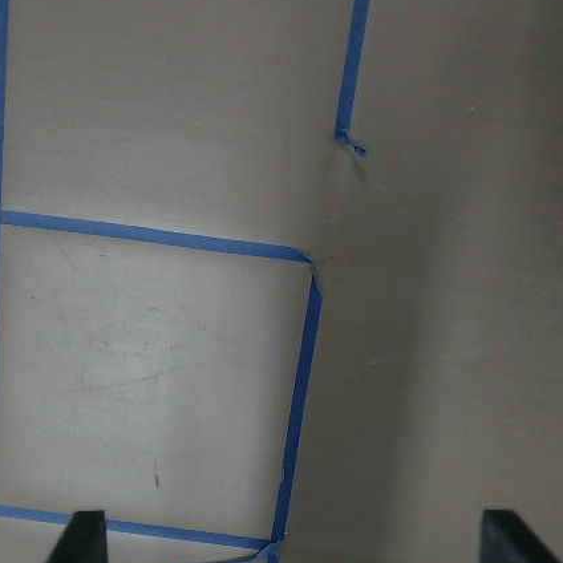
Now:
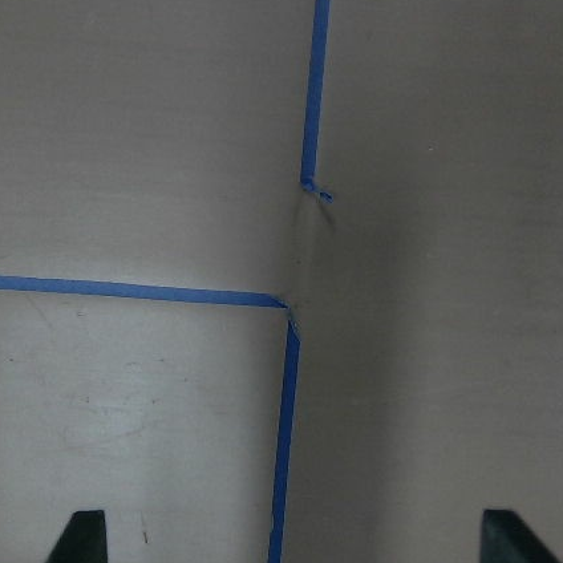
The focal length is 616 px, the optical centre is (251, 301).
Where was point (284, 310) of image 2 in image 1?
[309, 264]
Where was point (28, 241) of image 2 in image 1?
[55, 179]
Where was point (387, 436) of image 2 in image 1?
[403, 397]
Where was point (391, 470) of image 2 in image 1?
[404, 432]
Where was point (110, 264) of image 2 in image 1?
[136, 208]
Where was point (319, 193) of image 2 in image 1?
[353, 146]
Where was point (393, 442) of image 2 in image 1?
[409, 404]
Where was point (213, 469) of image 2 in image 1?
[227, 419]
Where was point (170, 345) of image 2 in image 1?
[192, 294]
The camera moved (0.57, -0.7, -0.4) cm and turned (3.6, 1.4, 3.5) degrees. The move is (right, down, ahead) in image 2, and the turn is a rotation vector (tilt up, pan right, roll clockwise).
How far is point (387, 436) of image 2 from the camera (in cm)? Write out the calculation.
Same point in image 1: (403, 397)
Lens distortion: small
With the camera's turn undone = (403, 397) rotated by (-3.6, -1.4, -3.5) degrees = (396, 427)
Disparity in x = 396 − 387 = 9 px, too small to triangulate
Depth by eye ≈ 47.2 cm
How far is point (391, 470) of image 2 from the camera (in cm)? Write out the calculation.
Same point in image 1: (404, 432)
Lens distortion: small
With the camera's turn undone = (404, 432) rotated by (-3.6, -1.4, -3.5) degrees = (399, 463)
Disparity in x = 399 − 391 = 8 px, too small to triangulate
Depth by eye ≈ 47.7 cm
